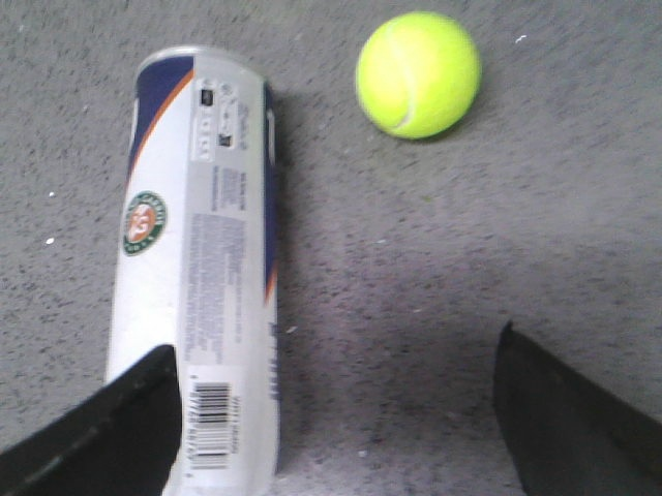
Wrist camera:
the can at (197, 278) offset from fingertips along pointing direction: 10.1 centimetres
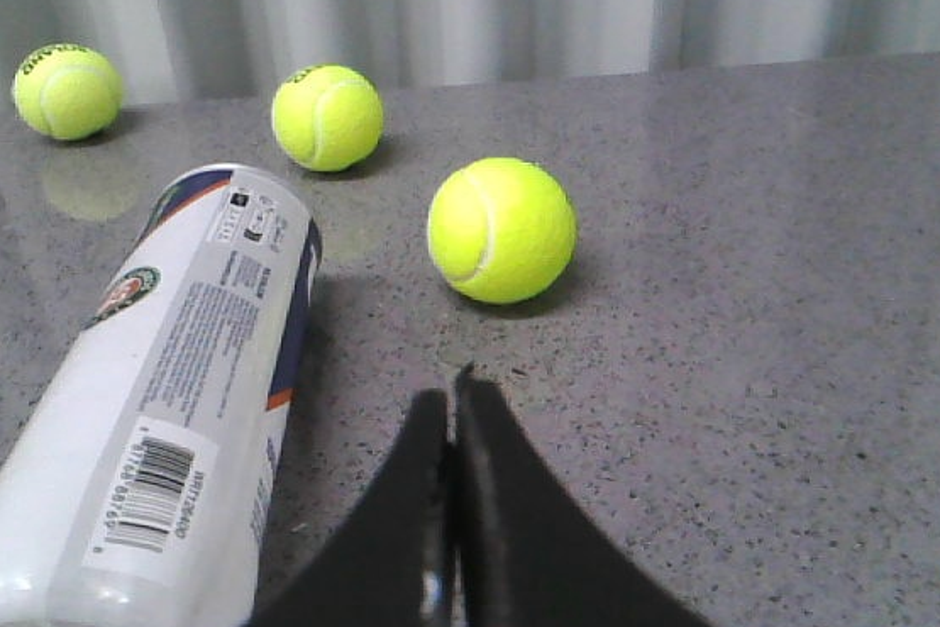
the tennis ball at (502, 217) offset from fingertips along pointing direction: 23.3 centimetres
